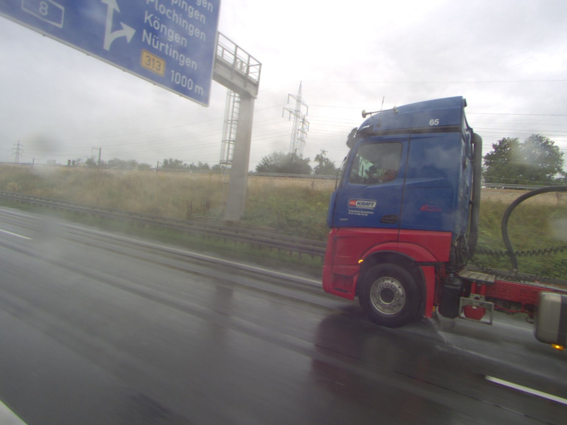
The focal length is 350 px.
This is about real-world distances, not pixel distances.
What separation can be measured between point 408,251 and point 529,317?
1841mm

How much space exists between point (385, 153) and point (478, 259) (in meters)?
2.19

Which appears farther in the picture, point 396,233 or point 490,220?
point 396,233

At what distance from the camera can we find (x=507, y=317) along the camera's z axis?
15.6 ft

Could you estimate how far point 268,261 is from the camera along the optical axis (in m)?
14.4

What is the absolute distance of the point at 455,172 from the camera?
5.31 metres

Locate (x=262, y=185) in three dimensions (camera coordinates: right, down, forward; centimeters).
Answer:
(-149, -181, 2467)

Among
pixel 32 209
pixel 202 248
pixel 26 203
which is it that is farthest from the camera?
pixel 26 203

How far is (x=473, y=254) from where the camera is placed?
5.06 meters

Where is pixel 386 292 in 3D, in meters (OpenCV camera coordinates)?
(1.75, 1.30, 5.85)

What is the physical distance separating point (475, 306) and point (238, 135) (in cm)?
1603

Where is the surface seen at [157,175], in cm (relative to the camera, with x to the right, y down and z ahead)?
(-1112, -317, 3163)

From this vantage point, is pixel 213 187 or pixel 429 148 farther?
pixel 213 187

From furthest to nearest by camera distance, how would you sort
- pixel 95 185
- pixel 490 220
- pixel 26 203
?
pixel 95 185, pixel 26 203, pixel 490 220

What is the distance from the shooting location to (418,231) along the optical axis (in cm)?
551

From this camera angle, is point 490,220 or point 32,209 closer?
point 490,220

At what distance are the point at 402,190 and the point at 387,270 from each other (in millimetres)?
1290

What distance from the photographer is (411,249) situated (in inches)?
218

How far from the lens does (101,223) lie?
20738mm

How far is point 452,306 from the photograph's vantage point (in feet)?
16.8

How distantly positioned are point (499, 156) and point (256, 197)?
61.7ft

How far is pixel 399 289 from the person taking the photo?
221 inches

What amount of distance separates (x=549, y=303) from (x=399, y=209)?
8.50ft
